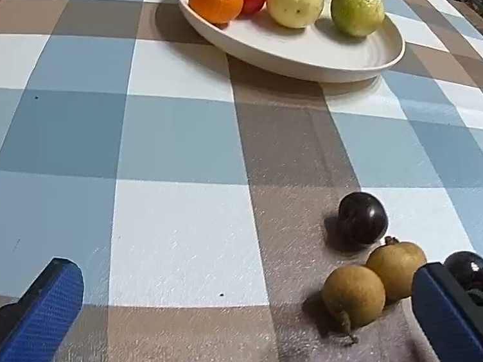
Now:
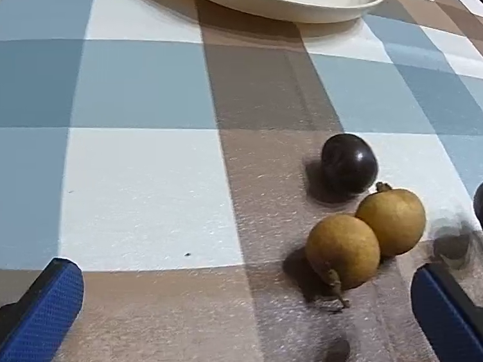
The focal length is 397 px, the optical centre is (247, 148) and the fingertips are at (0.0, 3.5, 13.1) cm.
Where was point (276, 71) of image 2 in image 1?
[300, 130]
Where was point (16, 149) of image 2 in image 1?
[67, 197]
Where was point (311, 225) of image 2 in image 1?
[328, 272]
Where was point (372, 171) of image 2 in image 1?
[382, 225]
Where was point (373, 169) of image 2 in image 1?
[383, 224]
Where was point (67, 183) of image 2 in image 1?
[115, 230]
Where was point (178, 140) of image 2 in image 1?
[212, 194]
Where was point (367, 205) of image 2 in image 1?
[376, 257]
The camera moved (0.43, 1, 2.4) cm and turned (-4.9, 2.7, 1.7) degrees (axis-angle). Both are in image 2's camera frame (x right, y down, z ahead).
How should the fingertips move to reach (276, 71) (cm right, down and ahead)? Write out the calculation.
In image 1: (300, 130)
Lens distortion: small
Corrected for the turn = (300, 130) rotated by (4.9, -2.7, -1.7) degrees = (280, 95)
Shift in y = 95 - 71 = 24 px
Pixels from centre = 95 - 148 = -53 px
Depth = (focal length × move down - pixels from centre × move ahead) / shift = (397 × 1 - (-53) × 2.4) / 24 = (397 - (-127.2)) / 24 = 524.2 / 24 = 21.8 cm
Right of the camera = (x - centre x) × depth / focal length = (276 - 247) × 21.8 / 397 = 1.6 cm
Down from the camera = (y - centre y) × depth / focal length = (71 - 148) × 21.8 / 397 = -4.2 cm
Offset = (right, down, depth) - fingertips = (1.6, -4.2, 21.8) - (0.0, 3.5, 13.1) = (1.6, -7.7, 8.7) cm
Between the fingers? no
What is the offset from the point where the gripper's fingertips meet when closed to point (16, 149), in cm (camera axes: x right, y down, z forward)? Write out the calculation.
In image 1: (67, 197)
Lens distortion: too large to triangulate
Estimated depth ≈ 14.4 cm
Right of the camera ≈ -9.5 cm
Down from the camera ≈ 0.1 cm
Offset = (right, down, depth) - fingertips = (-9.5, 0.1, 14.4) - (0.0, 3.5, 13.1) = (-9.5, -3.4, 1.3) cm
Between the fingers? no
